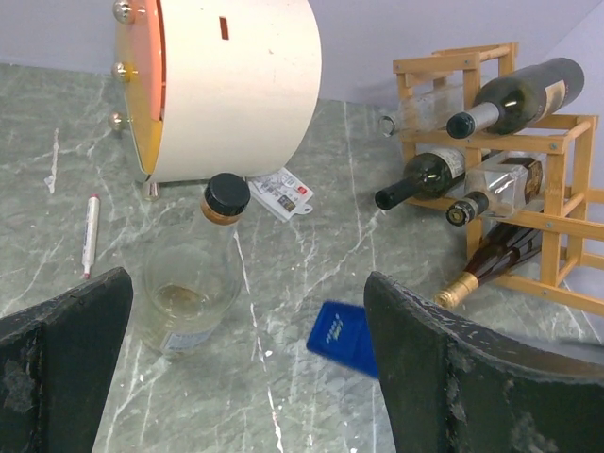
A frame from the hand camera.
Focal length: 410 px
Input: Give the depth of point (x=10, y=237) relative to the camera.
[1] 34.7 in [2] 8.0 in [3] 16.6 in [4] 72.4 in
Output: [3] 16.6 in
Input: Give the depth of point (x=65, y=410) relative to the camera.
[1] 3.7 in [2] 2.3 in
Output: [1] 3.7 in
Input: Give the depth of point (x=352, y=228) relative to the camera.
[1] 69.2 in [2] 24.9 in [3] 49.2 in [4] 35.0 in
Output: [2] 24.9 in
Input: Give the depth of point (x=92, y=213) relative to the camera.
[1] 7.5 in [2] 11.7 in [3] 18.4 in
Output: [3] 18.4 in
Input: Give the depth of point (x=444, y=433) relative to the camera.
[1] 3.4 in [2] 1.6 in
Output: [1] 3.4 in
